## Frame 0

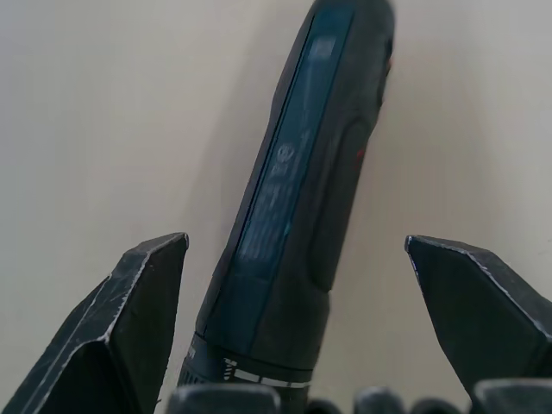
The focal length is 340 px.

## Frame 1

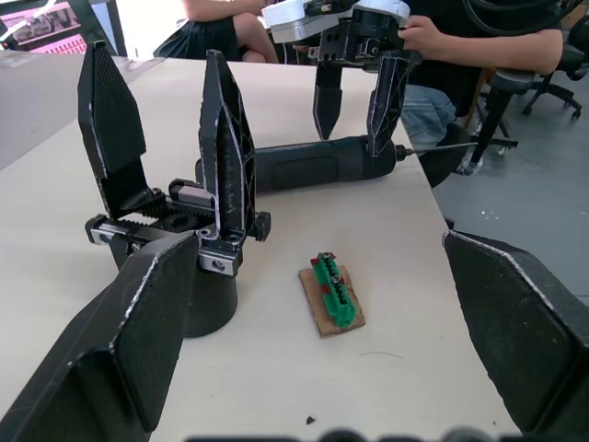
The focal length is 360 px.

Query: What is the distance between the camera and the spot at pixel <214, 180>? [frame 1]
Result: around 14.3 centimeters
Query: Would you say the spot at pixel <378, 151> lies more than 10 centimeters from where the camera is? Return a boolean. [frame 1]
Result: true
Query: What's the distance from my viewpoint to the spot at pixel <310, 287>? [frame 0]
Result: around 9.1 centimeters
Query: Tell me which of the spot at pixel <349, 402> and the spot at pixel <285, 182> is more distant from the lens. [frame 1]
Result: the spot at pixel <285, 182>
